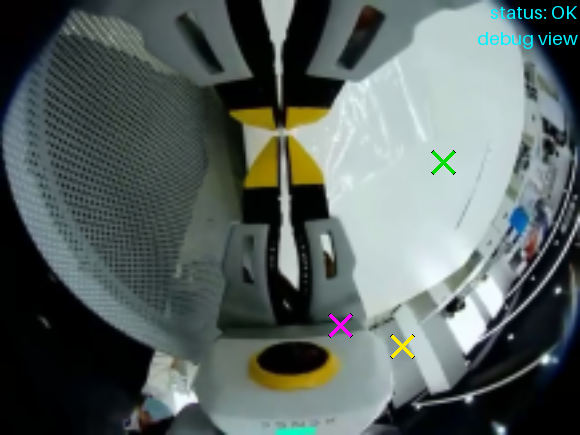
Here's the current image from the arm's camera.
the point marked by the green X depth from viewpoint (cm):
25
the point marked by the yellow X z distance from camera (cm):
323
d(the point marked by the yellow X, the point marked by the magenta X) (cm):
528
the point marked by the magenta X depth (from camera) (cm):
8
